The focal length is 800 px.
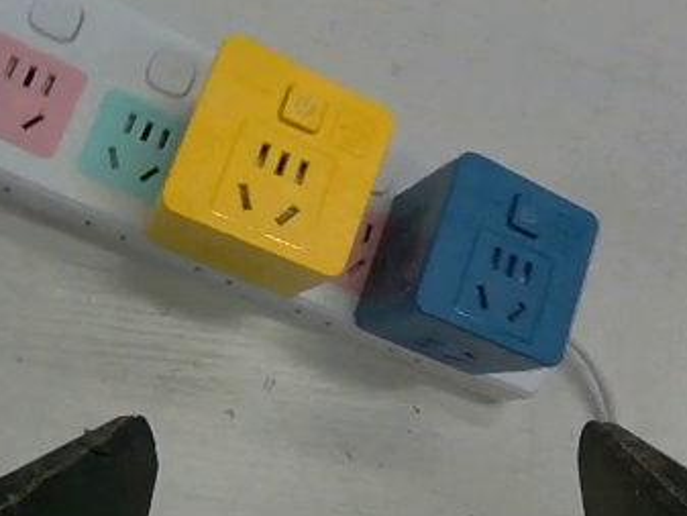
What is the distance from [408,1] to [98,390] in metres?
0.22

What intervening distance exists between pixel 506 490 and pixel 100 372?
0.18 metres

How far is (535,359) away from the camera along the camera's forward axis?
0.873 feet

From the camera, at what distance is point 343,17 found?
0.36 m

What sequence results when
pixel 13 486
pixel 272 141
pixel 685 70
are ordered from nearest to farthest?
pixel 13 486
pixel 272 141
pixel 685 70

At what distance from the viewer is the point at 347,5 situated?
364 millimetres

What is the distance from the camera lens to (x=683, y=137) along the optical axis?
41.8 centimetres

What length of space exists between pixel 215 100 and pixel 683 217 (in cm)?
27.2

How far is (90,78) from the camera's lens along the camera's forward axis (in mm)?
292

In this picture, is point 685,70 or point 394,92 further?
point 685,70

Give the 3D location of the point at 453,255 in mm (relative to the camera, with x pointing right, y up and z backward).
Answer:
(36, 0, -261)

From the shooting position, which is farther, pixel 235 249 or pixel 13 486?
pixel 235 249

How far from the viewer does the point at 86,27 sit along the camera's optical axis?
295mm

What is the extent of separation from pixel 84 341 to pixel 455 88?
19.8 centimetres

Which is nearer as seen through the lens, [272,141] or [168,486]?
[272,141]

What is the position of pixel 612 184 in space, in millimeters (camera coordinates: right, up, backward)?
(134, 36, -397)

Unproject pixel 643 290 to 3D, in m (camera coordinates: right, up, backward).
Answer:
(0.150, -0.016, -0.393)

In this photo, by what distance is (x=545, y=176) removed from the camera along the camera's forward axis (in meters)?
0.39

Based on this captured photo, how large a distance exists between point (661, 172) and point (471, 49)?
0.390 feet

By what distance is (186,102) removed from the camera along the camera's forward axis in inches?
11.92

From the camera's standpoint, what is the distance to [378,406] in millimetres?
337

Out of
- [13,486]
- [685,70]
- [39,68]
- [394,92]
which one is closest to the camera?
[13,486]

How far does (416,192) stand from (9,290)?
0.15 metres
